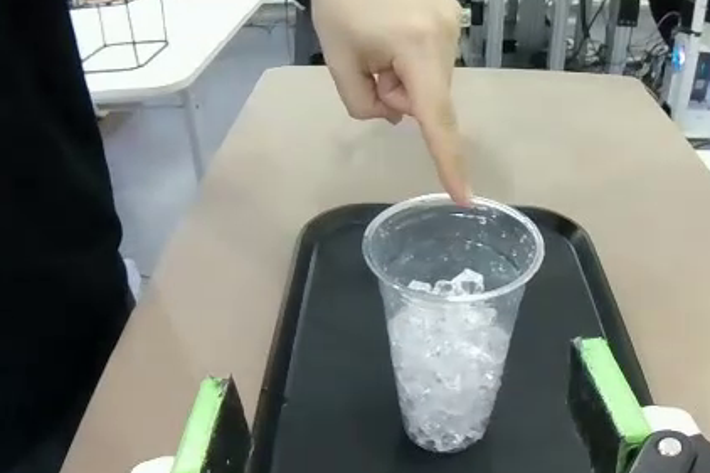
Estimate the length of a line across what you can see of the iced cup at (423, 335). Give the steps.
Real size ≈ 12.8 cm
Opposite edges: (400, 407), (466, 207)
Size in the image = sqrt((466 - 400)^2 + (407 - 207)^2) = 211 px
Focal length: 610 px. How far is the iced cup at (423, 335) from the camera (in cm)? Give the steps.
Depth = focal length * real size / size in the image = 610 * 12.8 / 211 = 37.0 cm
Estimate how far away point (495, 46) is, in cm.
251.9
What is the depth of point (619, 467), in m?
0.10
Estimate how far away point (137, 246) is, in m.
2.00
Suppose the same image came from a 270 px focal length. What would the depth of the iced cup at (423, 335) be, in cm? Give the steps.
Depth = focal length * real size / size in the image = 270 * 12.8 / 211 = 16.4 cm
